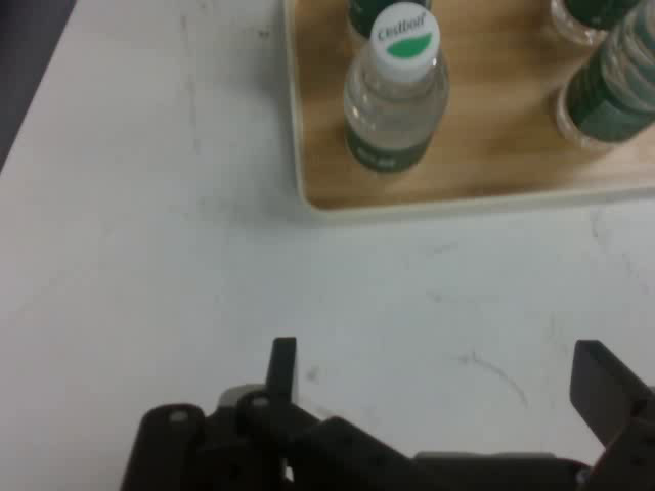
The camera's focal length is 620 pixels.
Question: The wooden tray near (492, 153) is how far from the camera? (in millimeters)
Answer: 458 millimeters

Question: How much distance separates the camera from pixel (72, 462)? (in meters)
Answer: 0.456 meters

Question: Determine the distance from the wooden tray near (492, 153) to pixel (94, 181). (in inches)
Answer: 11.8 inches

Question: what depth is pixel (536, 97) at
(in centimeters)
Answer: 46.0 centimeters

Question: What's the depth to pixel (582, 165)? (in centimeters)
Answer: 45.3 centimeters

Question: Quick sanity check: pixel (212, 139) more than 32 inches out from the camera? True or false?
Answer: False

